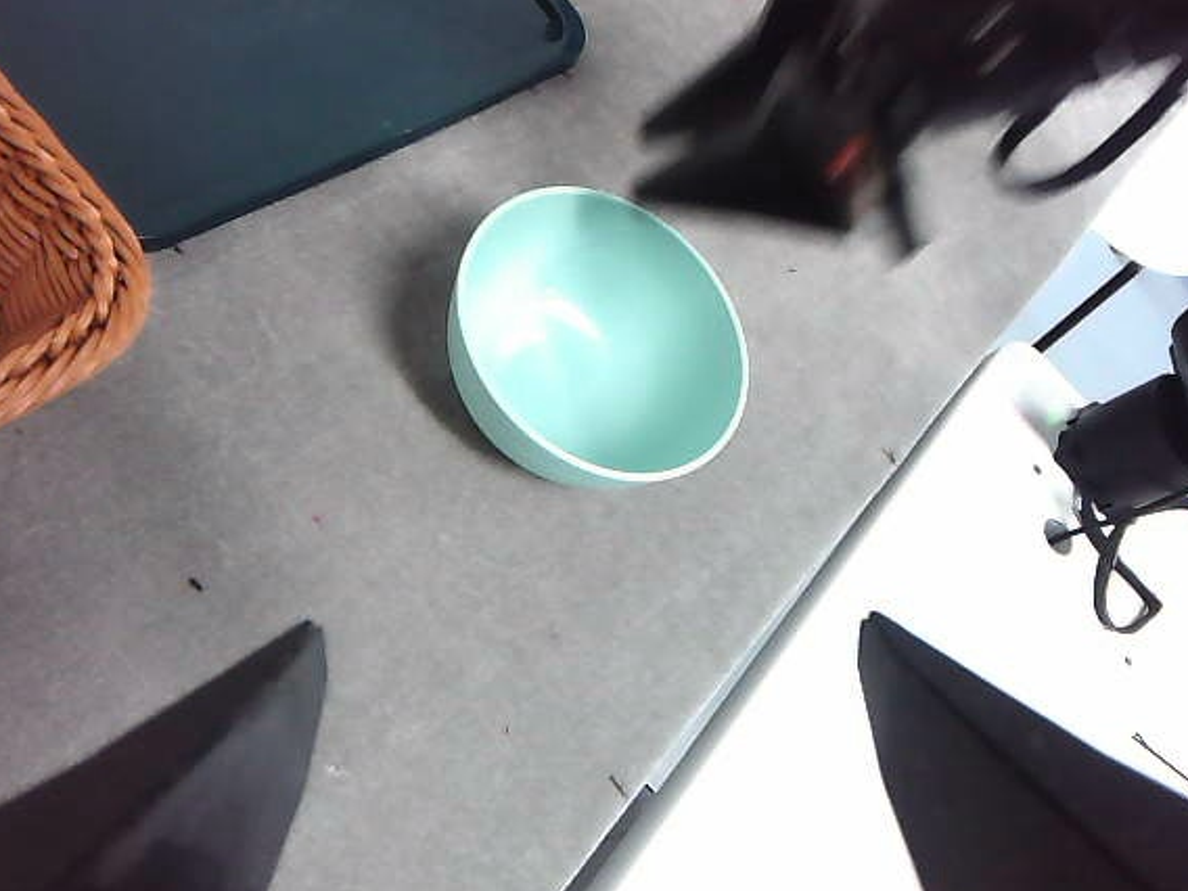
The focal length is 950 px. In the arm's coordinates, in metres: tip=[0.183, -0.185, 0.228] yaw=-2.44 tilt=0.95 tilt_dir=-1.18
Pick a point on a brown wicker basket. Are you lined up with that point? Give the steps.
Brown wicker basket: at (28, 268)
Going straight down, the gripper lands at: (324, 834)
Gap right in the picture ≈ -0.114 m
Gap up in the picture ≈ 0.139 m
Picture right, in the arm's axes = (cos(yaw), sin(yaw)) = (cos(-2.44), sin(-2.44)) = (-0.764, -0.645)
Picture up, in the arm's axes = (-sin(yaw), cos(yaw)) = (0.645, -0.764)
Move = gap right · picture right + gap up · picture up = -0.114 · (-0.764, -0.645) + 0.139 · (0.645, -0.764) = (0.177, -0.033) m
Goal = tip + move = (0.183, -0.185) + (0.177, -0.033) = (0.360, -0.218) m
Length of the move = √(0.177² + (-0.033)²) = 0.180 m
Lined up (within 0.02 m)? 0.180 ≥ 0.02, so no
